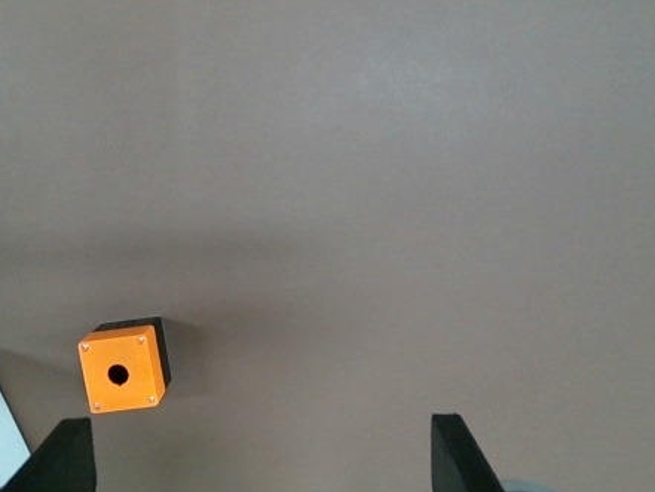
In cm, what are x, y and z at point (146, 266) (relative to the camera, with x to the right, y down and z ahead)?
(-20.2, 2.3, 63.2)

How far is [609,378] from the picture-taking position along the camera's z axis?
67.6cm

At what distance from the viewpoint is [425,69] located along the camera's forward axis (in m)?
0.603

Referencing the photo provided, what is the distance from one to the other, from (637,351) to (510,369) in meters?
0.146

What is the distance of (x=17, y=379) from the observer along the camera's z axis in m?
0.649

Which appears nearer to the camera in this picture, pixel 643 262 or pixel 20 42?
pixel 20 42

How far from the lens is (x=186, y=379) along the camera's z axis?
658 millimetres

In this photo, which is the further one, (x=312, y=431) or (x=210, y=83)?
(x=312, y=431)

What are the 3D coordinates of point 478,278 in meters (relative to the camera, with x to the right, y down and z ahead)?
(0.167, 0.035, 0.649)

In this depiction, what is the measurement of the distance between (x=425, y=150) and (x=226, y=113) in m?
0.217

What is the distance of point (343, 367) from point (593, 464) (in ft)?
1.037

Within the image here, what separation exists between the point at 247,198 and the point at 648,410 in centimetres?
52.0

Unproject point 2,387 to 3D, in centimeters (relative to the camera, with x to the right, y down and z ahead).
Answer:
(-37.5, 16.3, 65.0)

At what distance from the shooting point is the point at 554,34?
602 millimetres

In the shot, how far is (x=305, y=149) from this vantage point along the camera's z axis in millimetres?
615

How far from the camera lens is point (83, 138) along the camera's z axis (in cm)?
60.3

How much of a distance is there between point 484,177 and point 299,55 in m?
0.239

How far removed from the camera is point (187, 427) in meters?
0.669

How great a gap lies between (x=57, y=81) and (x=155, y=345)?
301 millimetres

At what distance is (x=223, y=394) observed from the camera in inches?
26.09
